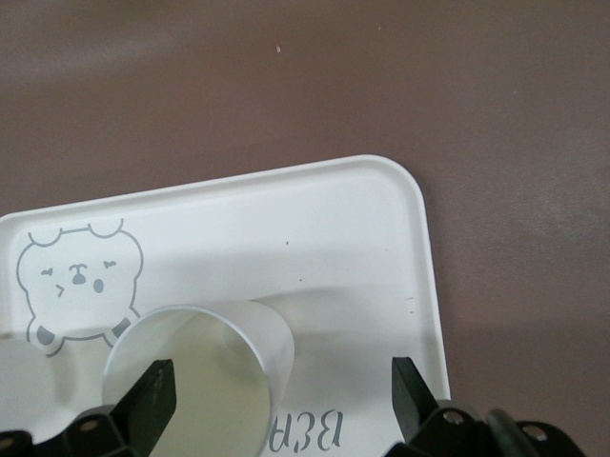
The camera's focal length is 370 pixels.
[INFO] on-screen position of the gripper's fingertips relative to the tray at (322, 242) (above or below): Below.
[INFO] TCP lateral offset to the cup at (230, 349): Left 3.7 cm.
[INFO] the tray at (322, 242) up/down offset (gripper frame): Up 4.5 cm.
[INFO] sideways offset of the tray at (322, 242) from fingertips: Right 2.1 cm.
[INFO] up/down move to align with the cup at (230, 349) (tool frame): Down 2.2 cm.
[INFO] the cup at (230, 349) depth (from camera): 22.9 cm.
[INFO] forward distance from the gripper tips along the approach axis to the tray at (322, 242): 6.7 cm.
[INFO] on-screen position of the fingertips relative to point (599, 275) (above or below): Below.
